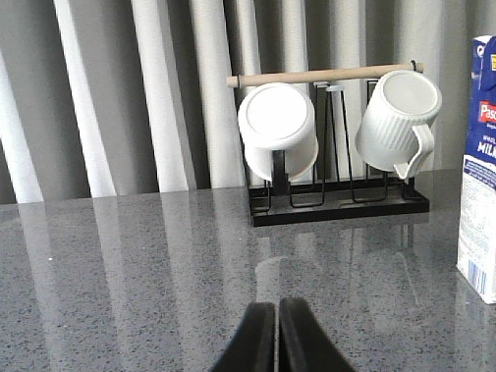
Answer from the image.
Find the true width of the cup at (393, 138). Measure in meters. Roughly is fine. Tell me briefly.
For the cup at (393, 138), the width is 0.08 m.
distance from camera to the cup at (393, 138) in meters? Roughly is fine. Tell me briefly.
Relative to the camera, the cup at (393, 138) sits at a depth of 0.55 m.
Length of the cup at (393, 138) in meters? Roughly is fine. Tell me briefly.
The maximum extent of the cup at (393, 138) is roughly 0.12 m.
